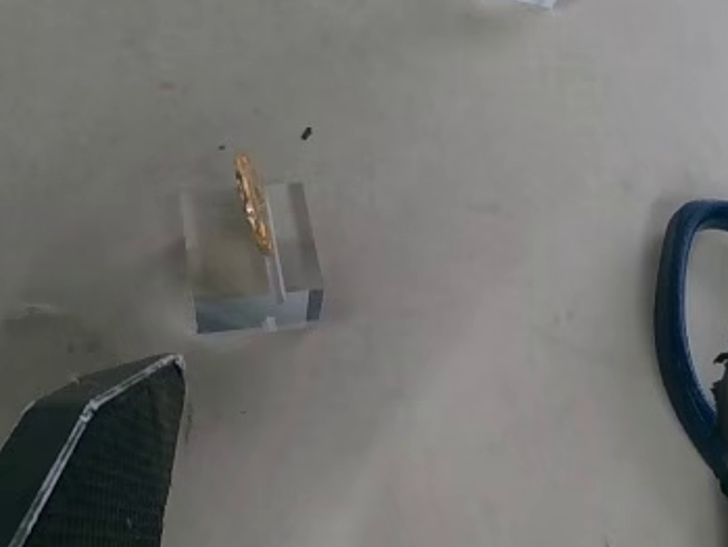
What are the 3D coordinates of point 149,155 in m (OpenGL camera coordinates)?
(-0.051, 0.028, -0.198)

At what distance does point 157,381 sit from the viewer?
0.303ft

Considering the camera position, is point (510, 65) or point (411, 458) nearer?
point (411, 458)

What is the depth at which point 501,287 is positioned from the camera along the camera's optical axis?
197 millimetres

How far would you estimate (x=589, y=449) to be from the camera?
178 mm

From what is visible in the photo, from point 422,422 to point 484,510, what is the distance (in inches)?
0.88

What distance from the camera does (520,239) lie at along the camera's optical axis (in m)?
0.205

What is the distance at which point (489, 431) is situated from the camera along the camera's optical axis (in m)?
0.177

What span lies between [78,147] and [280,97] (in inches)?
2.05

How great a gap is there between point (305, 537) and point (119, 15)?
145mm

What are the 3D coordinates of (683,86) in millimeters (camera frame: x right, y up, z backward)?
(94, 55, -242)

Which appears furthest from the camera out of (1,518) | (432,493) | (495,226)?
(495,226)

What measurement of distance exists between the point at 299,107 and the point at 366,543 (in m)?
0.112

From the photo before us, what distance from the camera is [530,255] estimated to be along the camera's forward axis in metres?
0.203

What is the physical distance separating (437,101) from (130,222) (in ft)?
0.290

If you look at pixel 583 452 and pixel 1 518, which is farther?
pixel 583 452

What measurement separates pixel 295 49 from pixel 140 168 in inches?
2.26

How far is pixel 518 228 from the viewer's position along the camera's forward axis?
8.12 inches

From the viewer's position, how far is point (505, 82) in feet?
0.761

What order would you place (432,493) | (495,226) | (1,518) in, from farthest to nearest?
(495,226), (432,493), (1,518)

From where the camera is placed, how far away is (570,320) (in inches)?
7.67

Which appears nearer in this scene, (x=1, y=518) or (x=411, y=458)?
(x=1, y=518)

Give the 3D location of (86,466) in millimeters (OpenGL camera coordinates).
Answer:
(-25, -17, -72)
